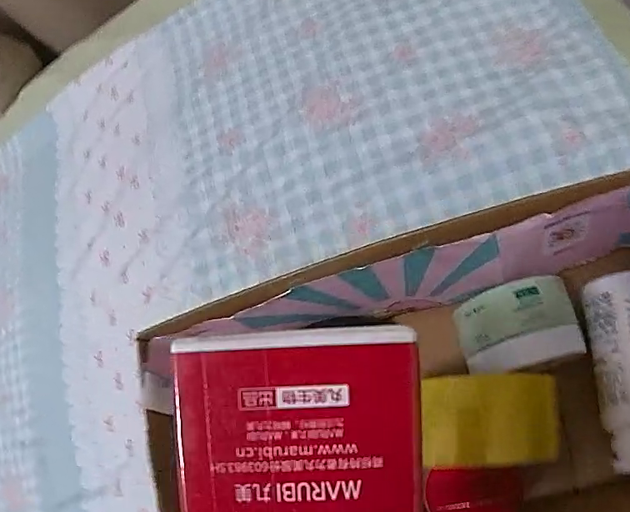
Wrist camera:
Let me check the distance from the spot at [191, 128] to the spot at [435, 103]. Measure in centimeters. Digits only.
23
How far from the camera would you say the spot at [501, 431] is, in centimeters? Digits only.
21
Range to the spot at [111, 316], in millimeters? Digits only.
446
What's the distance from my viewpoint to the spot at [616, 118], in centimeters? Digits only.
31
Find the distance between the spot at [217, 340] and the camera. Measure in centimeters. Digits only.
8
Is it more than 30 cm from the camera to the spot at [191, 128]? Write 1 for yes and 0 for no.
1
